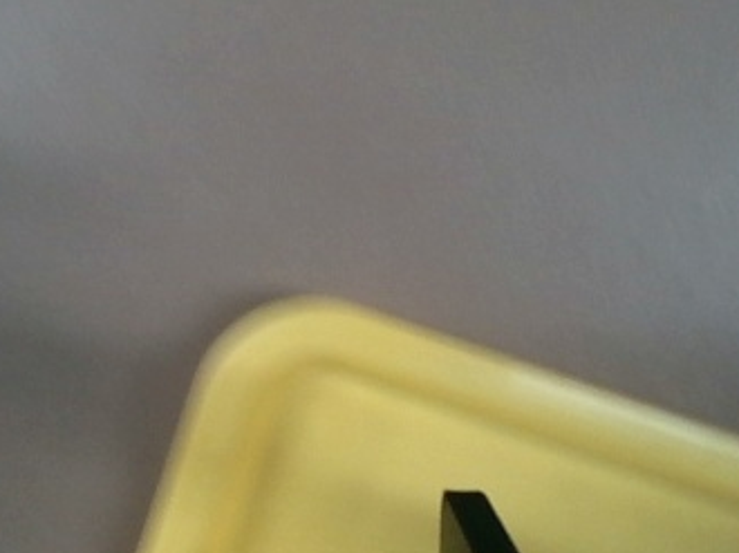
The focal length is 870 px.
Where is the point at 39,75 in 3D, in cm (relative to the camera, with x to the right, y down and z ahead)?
(-10.9, -6.7, 27.2)

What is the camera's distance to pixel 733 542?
0.935 ft

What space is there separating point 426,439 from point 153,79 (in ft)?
0.47

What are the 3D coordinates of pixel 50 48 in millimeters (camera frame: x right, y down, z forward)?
(-105, -76, 272)

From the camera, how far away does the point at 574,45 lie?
0.897 feet

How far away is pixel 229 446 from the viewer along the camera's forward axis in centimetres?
26.5

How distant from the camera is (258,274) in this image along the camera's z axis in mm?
277

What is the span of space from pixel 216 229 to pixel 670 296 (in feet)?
0.46

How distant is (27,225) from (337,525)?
140mm

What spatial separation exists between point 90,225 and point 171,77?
55 mm

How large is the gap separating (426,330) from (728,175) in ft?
0.33

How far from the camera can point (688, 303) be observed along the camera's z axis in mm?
279

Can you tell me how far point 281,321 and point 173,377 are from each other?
0.04 meters

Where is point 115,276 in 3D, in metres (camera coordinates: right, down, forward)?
(-0.083, 0.000, 0.276)

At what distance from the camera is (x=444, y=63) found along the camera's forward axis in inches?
10.75

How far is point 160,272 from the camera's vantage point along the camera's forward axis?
0.906ft

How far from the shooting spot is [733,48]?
0.28 meters

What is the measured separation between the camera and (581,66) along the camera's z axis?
274mm
